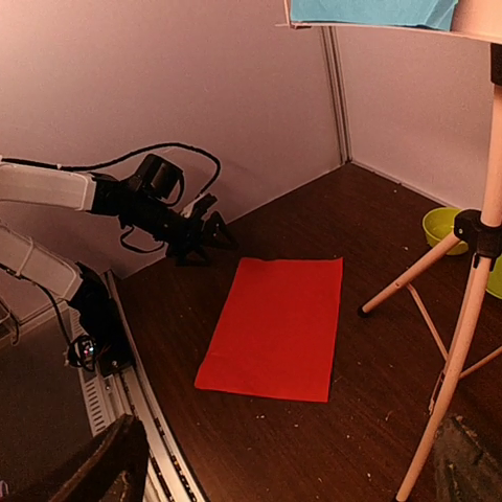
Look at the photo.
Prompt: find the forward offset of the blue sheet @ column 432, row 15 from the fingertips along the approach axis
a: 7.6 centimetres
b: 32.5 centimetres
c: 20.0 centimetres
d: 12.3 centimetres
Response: d

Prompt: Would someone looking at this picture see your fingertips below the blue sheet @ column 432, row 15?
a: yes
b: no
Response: a

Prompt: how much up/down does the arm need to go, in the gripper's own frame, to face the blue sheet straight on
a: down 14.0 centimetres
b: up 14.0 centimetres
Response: b

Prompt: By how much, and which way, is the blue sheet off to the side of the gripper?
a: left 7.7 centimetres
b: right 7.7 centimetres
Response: b

